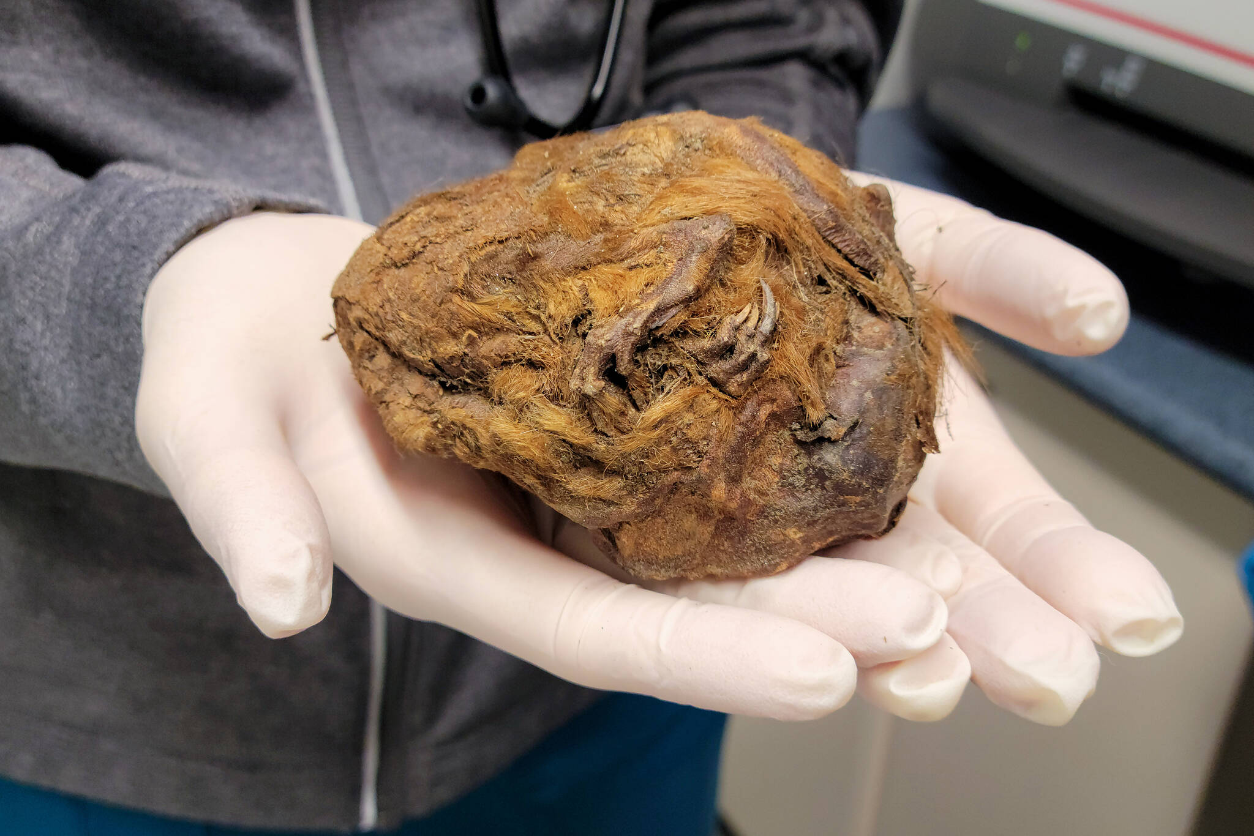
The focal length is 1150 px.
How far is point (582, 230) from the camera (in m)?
0.245
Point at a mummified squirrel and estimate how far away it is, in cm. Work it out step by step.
Location: (660, 344)
Endpoints: (338, 278), (935, 399)
Size in the image = √((935 − 338)² + (399 − 278)²) = 609 px
Real size ≈ 12.9 cm
Depth = focal length × real size ÷ size in the image = 1150 × 12.9 ÷ 609 = 24.4 cm
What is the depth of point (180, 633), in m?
0.324
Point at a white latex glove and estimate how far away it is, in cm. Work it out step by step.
Location: (436, 515)
Endpoints: (148, 358), (844, 697)
Size in the image = √((844 − 148)² + (697 − 358)²) = 774 px
Real size ≈ 16.7 cm
Depth = focal length × real size ÷ size in the image = 1150 × 16.7 ÷ 774 = 24.8 cm
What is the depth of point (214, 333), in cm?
25.2
